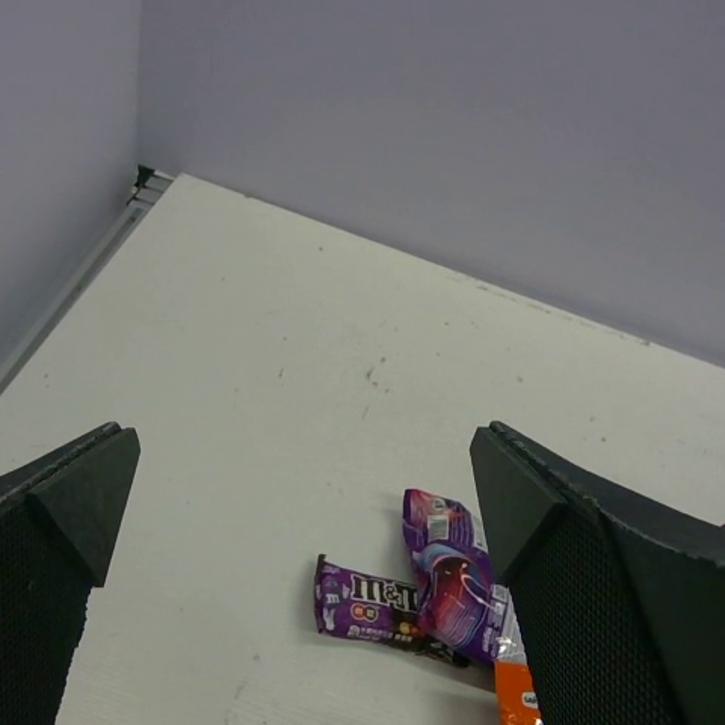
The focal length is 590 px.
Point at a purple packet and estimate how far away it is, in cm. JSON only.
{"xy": [366, 607], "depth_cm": 43.1}
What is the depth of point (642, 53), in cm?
57.7
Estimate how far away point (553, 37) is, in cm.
58.1
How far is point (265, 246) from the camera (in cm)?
70.7
